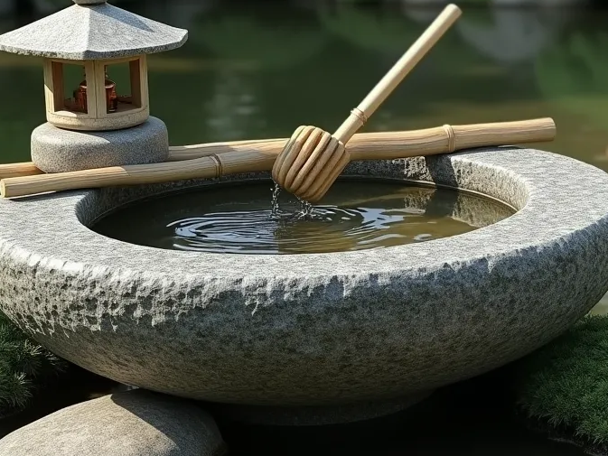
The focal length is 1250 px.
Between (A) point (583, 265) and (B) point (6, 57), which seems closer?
(A) point (583, 265)

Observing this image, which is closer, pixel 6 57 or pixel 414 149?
pixel 414 149

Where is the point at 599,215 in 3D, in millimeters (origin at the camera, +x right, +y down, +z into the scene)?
(1163, -50, 4928)

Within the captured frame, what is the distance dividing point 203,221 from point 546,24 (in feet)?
44.2

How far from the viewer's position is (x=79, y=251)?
458cm

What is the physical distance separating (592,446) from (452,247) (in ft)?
3.57

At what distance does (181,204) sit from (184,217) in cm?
18

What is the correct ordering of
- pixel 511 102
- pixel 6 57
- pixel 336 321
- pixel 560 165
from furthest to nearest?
pixel 6 57 → pixel 511 102 → pixel 560 165 → pixel 336 321

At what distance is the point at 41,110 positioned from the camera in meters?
12.4

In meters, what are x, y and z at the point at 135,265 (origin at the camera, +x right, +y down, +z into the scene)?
(-0.60, 0.13, 4.41)

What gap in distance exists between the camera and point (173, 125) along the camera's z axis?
452 inches

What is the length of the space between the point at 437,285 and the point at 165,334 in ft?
3.17

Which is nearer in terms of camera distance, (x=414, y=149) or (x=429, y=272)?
(x=429, y=272)

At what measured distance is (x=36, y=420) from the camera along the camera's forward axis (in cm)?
516

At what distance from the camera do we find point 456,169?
5.94 metres

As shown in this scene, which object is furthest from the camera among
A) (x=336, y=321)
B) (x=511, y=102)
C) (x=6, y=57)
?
(x=6, y=57)

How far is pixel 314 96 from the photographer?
13.0 meters

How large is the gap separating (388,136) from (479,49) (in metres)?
10.4

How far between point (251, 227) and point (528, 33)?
1246 cm

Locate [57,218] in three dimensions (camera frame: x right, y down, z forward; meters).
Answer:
(-0.98, -0.04, 4.98)

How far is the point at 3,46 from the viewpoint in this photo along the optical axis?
5356mm

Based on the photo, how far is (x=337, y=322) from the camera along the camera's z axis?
14.1ft

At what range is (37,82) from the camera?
1398cm
